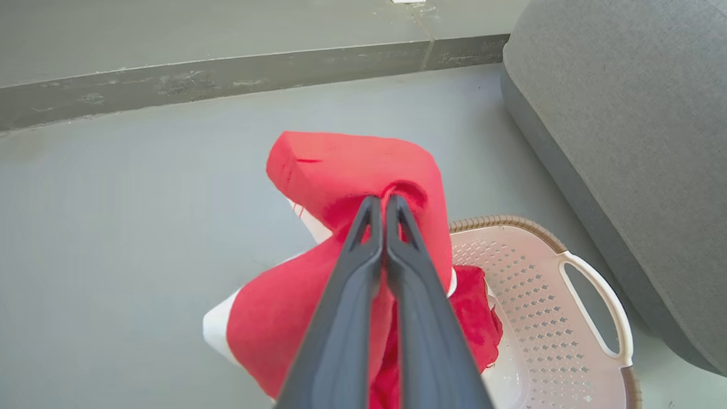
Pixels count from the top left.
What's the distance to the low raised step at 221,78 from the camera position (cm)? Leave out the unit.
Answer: 48.4
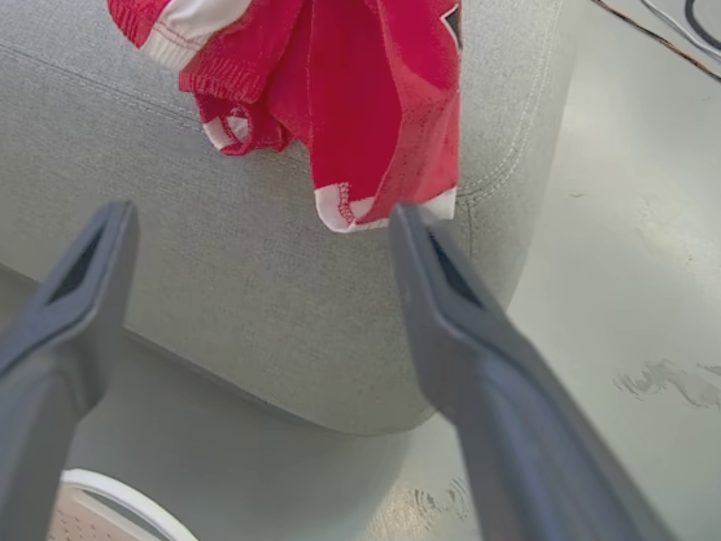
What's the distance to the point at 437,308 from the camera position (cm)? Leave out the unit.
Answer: 8.7
